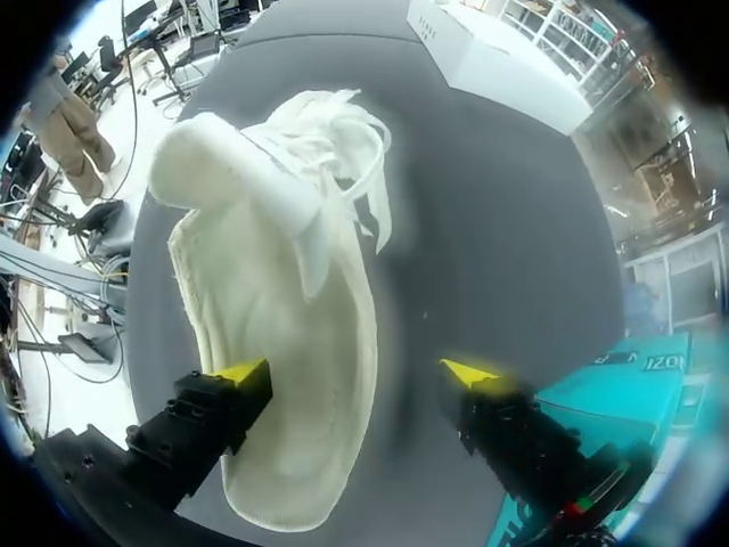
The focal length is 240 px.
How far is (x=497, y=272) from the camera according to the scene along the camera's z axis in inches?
7.68

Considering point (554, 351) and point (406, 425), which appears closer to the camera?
point (406, 425)

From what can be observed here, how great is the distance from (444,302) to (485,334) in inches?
1.96

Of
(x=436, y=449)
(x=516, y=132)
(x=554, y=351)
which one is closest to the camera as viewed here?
(x=436, y=449)

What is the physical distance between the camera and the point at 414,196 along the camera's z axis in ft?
0.67

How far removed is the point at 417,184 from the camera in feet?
0.68

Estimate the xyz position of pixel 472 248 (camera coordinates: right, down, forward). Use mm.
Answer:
(103, -25, 197)

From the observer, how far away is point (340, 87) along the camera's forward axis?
23.0 cm

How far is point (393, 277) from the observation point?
18.6cm

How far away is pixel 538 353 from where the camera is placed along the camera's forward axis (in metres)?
0.18

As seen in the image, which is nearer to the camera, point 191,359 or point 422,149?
point 191,359

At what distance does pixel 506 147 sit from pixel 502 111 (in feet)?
0.32

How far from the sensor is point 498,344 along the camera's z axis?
0.596 ft

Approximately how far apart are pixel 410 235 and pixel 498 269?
91 mm

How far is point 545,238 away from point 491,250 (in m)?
0.09

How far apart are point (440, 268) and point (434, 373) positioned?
8.6cm

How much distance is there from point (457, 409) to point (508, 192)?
0.24 metres

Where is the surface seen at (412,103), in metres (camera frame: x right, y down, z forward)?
(0.069, -0.212, 0.232)

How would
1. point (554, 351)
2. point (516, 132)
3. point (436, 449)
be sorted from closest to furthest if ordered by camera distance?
point (436, 449) → point (554, 351) → point (516, 132)

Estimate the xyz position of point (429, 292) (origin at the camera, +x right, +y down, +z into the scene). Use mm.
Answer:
(59, 13, 186)

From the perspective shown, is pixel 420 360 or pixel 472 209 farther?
pixel 472 209

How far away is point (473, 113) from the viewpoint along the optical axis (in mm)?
241

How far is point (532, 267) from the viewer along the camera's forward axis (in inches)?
7.89
